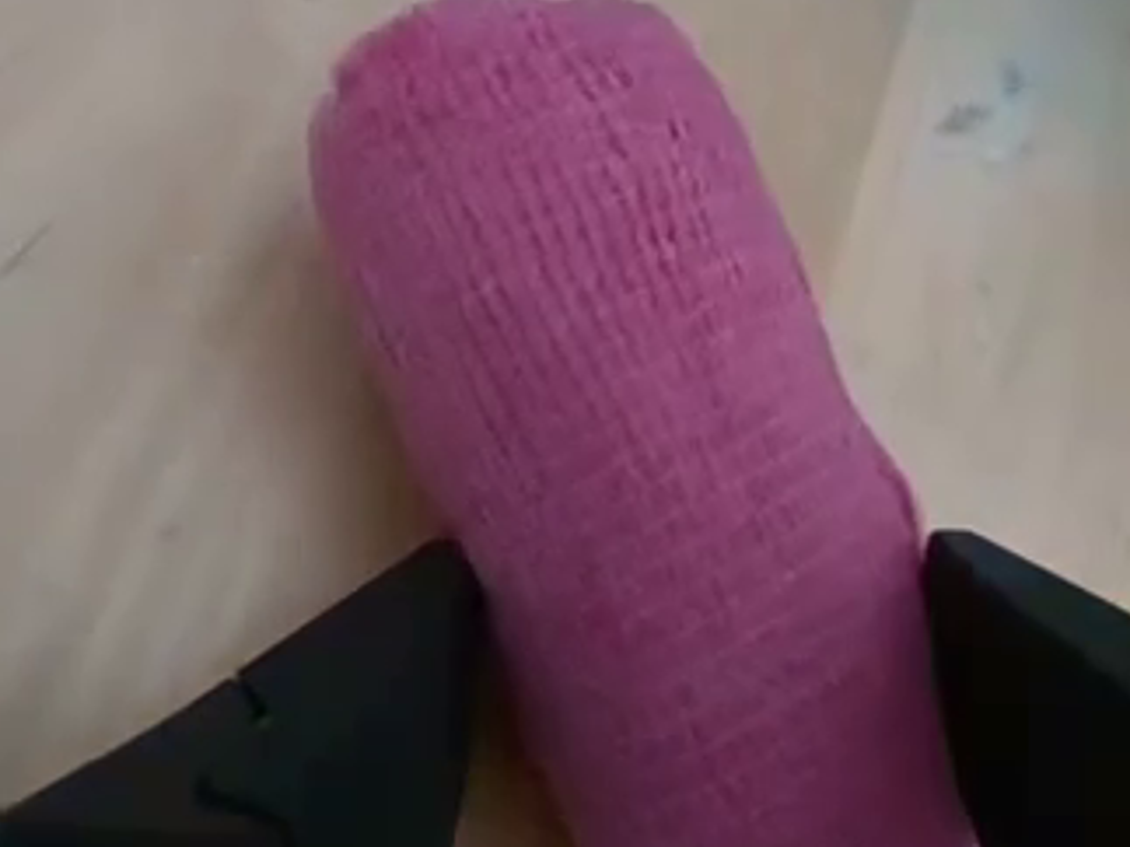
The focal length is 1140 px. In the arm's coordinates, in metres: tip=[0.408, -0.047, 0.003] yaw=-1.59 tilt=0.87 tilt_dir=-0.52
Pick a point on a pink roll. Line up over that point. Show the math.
Pink roll: pixel (655, 467)
Spot straight below the gripper: (700, 581)
Offset right in the picture ≈ -0.014 m
Offset up in the picture ≈ 0.006 m
Picture right, in the arm's axes = (cos(yaw), sin(yaw)) = (cos(-1.59), sin(-1.59)) = (-0.019, -1.000)
Picture up, in the arm's axes = (-sin(yaw), cos(yaw)) = (1.000, -0.019)
Move = offset right × picture right + offset up × picture up = -0.014 × (-0.019, -1.000) + 0.006 × (1.000, -0.019) = (0.006, 0.014) m
New position = tip + move = (0.408, -0.047) + (0.006, 0.014) = (0.414, -0.033) m
Length of the move = √(0.006² + 0.014²) = 0.015 m
Lined up before moving (within 0.02 m)? 0.015 < 0.02, so yes
